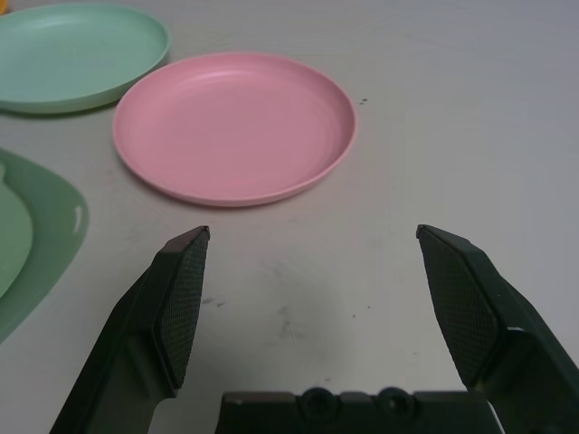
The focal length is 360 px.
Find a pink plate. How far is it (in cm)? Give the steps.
Position in the image: (228, 128)
Edges: (113, 129), (355, 129)
Span in pixels = 355 - 113 = 242 px
Real span ~ 18.7 cm
Depth = focal length * real span / span in pixels = 360 * 18.7 / 242 = 27.8 cm
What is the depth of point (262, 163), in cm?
27.4
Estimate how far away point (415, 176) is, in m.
0.275
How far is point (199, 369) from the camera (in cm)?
18.5
